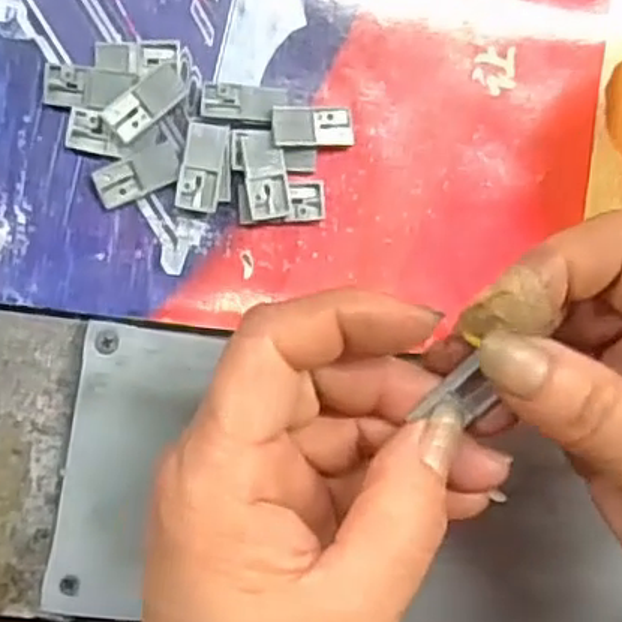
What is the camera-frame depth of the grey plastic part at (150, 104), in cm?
28.3
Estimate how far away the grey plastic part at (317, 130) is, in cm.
28.7
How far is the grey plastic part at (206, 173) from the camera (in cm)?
28.6
